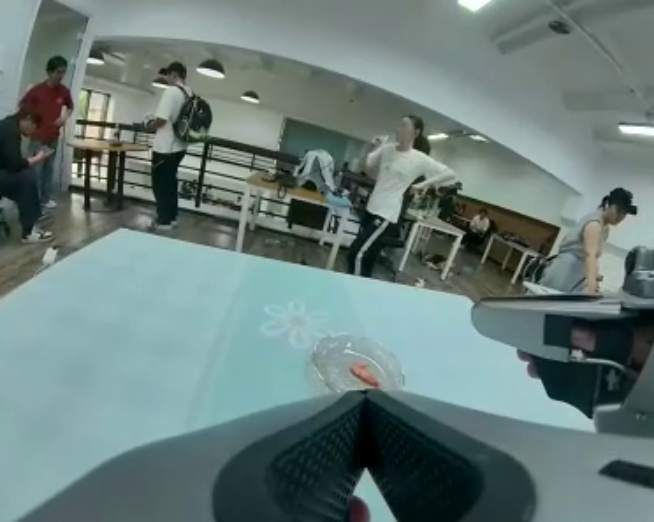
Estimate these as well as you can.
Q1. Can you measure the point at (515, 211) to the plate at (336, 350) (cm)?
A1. ~517.5 centimeters.

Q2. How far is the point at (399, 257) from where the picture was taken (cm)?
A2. ~342.2 centimeters.

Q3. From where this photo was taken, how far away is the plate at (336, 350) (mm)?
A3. ~448 millimeters.

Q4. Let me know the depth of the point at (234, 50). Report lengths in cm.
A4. ~246.9 centimeters.

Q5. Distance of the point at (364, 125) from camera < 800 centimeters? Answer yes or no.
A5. Yes.

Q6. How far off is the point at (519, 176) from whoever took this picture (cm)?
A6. ~405.4 centimeters.

